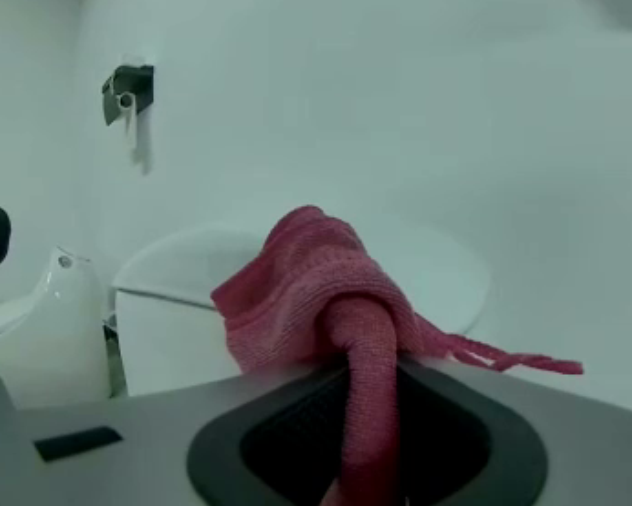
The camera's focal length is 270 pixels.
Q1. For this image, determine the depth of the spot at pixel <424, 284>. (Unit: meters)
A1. 0.399

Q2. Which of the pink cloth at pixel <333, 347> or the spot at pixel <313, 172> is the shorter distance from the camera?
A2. pink cloth at pixel <333, 347>

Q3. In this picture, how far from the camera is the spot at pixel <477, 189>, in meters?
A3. 0.319

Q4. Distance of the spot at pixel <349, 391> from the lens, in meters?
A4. 0.078

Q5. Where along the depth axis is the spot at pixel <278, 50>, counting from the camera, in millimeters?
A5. 435

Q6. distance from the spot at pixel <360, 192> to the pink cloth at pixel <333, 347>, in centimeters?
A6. 36.1

